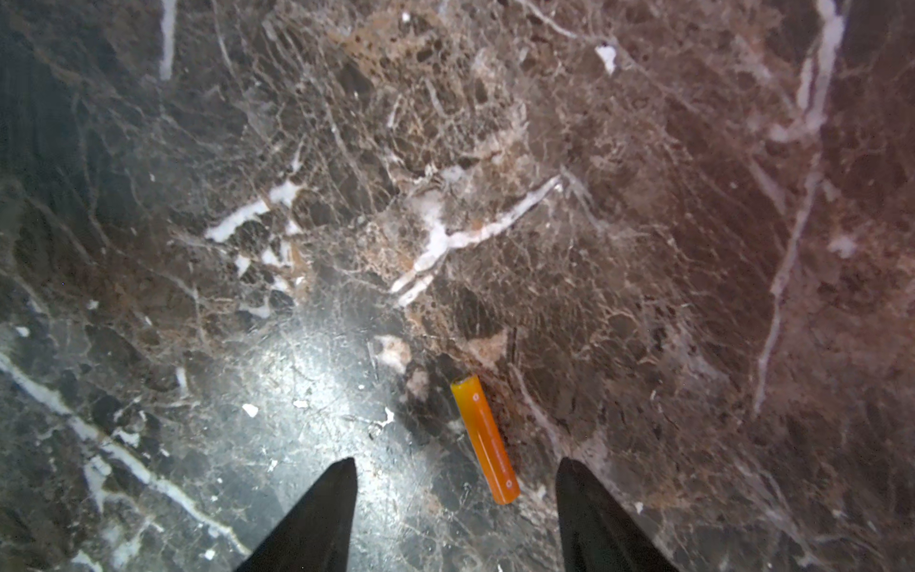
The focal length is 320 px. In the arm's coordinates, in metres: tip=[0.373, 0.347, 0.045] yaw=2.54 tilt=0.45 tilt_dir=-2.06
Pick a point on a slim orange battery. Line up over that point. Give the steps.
Slim orange battery: pixel (468, 390)
Going straight down, the gripper lands at: (454, 436)
Error right in the image ≈ 0.006 m
Error up in the image ≈ 0.020 m
Image right, in the arm's axes = (cos(yaw), sin(yaw)) = (cos(2.54), sin(2.54)) = (-0.824, 0.566)
Image up, in the arm's axes = (-sin(yaw), cos(yaw)) = (-0.566, -0.824)
Move = error right × image right + error up × image up = 0.006 × (-0.824, 0.566) + 0.020 × (-0.566, -0.824) = (-0.016, -0.013) m
Target = tip + move = (0.373, 0.347) + (-0.016, -0.013) = (0.357, 0.334) m
Distance to move = √((-0.016)² + (-0.013)²) = 0.021 m
Lined up before moving (within 0.02 m)? 0.021 ≥ 0.02, so no
